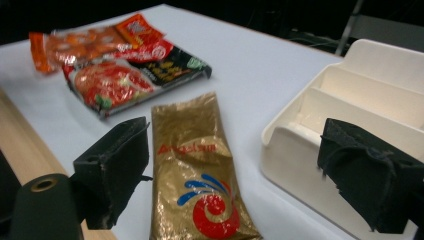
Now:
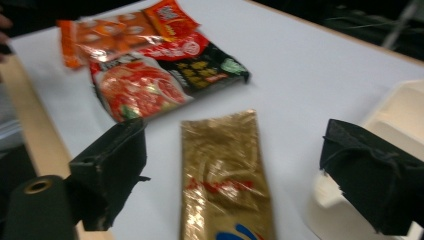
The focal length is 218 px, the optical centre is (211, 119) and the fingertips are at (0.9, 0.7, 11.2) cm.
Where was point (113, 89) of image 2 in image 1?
[87, 84]
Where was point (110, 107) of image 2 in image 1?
[84, 98]
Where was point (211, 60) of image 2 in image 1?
[176, 60]
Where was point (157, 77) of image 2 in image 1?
[128, 73]
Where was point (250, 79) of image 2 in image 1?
[211, 73]
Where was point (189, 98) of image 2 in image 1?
[157, 88]
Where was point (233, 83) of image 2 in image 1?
[196, 77]
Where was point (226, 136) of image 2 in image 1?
[191, 115]
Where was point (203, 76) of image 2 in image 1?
[169, 72]
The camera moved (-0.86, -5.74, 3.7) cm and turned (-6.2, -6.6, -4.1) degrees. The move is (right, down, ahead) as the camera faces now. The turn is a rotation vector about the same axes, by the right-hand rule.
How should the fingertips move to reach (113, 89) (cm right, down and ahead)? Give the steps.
Match in image 1: (87, 84)
Lens distortion: small
Without the rotation = (87, 84) rotated by (6.2, 6.6, 4.1) degrees = (119, 54)
Disparity in y = 54 − 89 = -35 px
Pixels from centre = 54 − 119 = -65 px
Depth = (focal length × move down − pixels from centre × move ahead) ÷ disparity = (218 × (-5.74) − (-65) × 3.7) ÷ (-35) = (-1251.32 − (-240.5)) ÷ (-35) = -1010.82 ÷ (-35) = 28.9 cm
Right of the camera = (x − centre x) × depth ÷ focal length = (113 − 211) × 28.9 ÷ 218 = -13.0 cm
Down from the camera = (y − centre y) × depth ÷ focal length = (89 − 119) × 28.9 ÷ 218 = -4.0 cm
From the fingertips = (right, down, depth) − fingertips = (-13.0, -4.0, 28.9) − (0.9, 0.7, 11.2) = (-13.9, -4.7, 17.7) cm
If I closed now, would that point be between the fingertips? no
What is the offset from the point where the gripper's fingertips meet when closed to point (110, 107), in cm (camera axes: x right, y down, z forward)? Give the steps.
Match in image 1: (84, 98)
Lens distortion: small
Without the rotation = (84, 98) rotated by (6.2, 6.6, 4.1) degrees = (116, 68)
Disparity in y = 68 − 107 = -39 px
Pixels from centre = 68 − 119 = -51 px
Depth = (focal length × move down − pixels from centre × move ahead) ÷ disparity = (218 × (-5.74) − (-51) × 3.7) ÷ (-39) = (-1251.32 − (-188.7)) ÷ (-39) = -1062.62 ÷ (-39) = 27.2 cm
Right of the camera = (x − centre x) × depth ÷ focal length = (110 − 211) × 27.2 ÷ 218 = -12.6 cm
Down from the camera = (y − centre y) × depth ÷ focal length = (107 − 119) × 27.2 ÷ 218 = -1.5 cm
From the fingertips = (right, down, depth) − fingertips = (-12.6, -1.5, 27.2) − (0.9, 0.7, 11.2) = (-13.5, -2.2, 16.0) cm
If I closed now, would that point be between the fingertips? no
